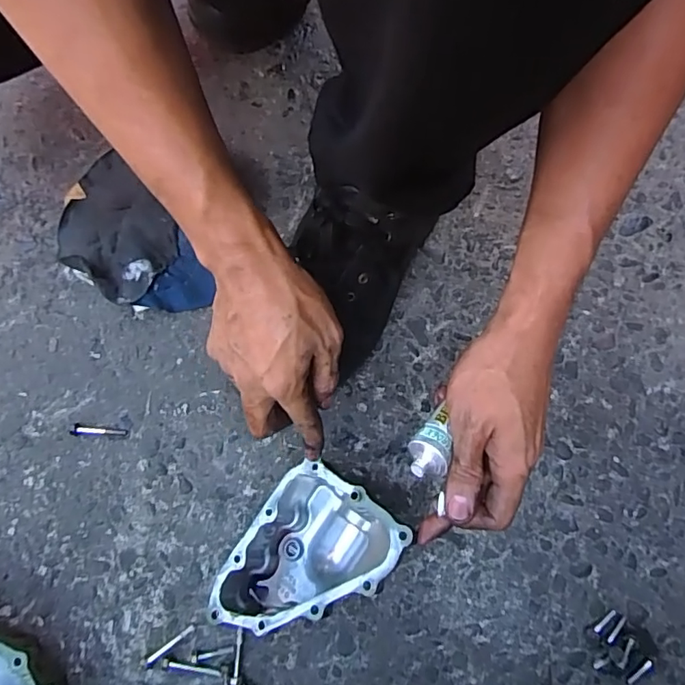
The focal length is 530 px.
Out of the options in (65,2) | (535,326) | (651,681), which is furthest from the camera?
(651,681)

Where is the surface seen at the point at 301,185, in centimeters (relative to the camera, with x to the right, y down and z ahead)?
(-4.2, -16.0, 54.2)

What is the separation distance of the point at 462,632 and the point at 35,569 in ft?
1.24

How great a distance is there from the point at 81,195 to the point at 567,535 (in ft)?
1.85

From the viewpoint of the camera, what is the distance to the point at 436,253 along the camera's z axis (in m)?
0.52

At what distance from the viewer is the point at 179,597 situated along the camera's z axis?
0.46 m

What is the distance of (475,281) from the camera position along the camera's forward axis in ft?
1.69

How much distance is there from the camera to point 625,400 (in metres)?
0.49

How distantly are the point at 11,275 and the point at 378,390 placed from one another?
0.38 metres

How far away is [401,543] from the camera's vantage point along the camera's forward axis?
37.8cm

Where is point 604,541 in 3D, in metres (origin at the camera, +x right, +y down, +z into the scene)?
(0.229, 0.174, 0.463)

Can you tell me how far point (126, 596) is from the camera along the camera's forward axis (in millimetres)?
463

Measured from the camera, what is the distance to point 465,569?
464 mm

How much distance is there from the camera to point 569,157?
308 millimetres

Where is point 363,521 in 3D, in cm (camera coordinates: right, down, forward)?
(1.7, 14.8, 43.7)

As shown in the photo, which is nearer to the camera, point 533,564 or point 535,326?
point 535,326

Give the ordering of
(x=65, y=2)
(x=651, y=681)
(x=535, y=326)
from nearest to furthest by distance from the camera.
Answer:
1. (x=65, y=2)
2. (x=535, y=326)
3. (x=651, y=681)

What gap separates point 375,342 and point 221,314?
0.580ft

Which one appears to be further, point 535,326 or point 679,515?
point 679,515

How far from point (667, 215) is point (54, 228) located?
61.3cm

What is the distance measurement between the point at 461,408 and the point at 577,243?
0.398 feet

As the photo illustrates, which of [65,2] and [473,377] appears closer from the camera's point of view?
[65,2]

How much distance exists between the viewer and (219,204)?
0.32 m
